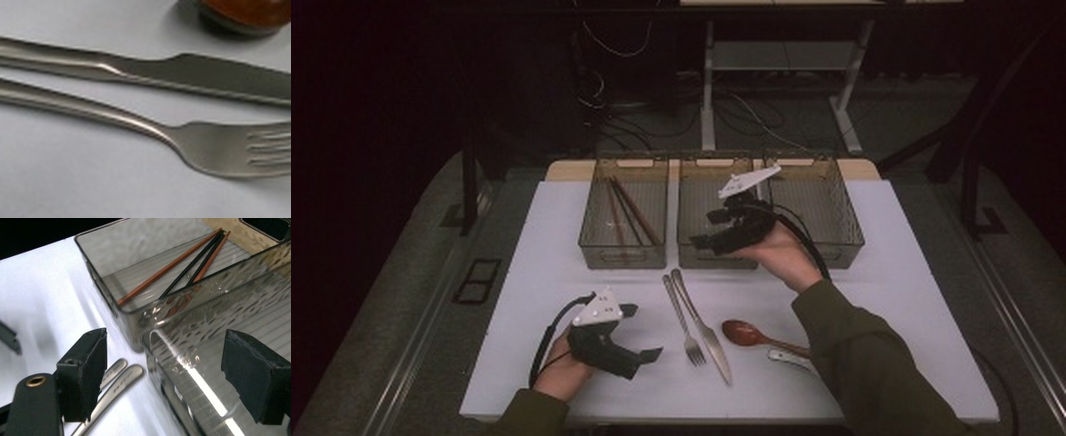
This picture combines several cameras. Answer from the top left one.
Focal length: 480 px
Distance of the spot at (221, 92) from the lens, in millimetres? around 186 millimetres
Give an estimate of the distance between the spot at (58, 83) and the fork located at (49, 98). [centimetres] around 1.4 centimetres
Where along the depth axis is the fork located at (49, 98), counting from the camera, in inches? around 6.5 inches
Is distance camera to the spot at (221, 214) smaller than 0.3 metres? yes
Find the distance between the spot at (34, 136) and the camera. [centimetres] around 15.8 centimetres
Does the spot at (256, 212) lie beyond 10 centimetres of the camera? yes
